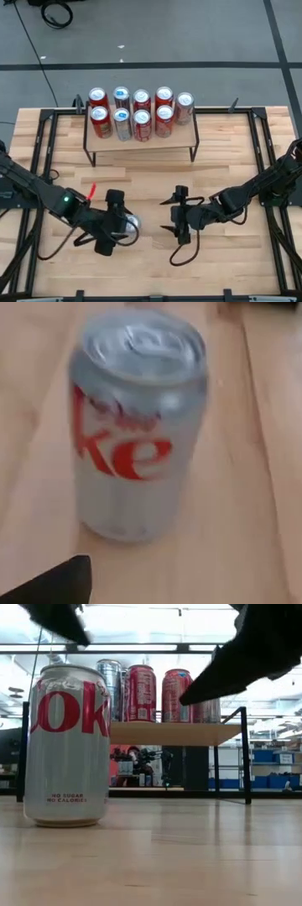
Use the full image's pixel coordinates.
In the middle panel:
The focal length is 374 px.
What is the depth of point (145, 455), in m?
0.171
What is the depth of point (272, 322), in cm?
44.1
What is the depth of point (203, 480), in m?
0.280
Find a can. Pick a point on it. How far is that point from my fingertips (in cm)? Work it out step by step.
Where the fingertips would meet: at (212, 566), depth ≈ 10.9 cm
Can: at (137, 421), depth ≈ 15.6 cm
Ahead = object depth - fingertip depth = 15.6 - 10.9 = 4.7 cm
Right of the fingertips ≈ -2.7 cm
Down from the fingertips ≈ -5.3 cm
Distance = √(ahead² + right² + down²) = √(4.7² + (-2.7)² + (-5.3)²) = 7.6 cm
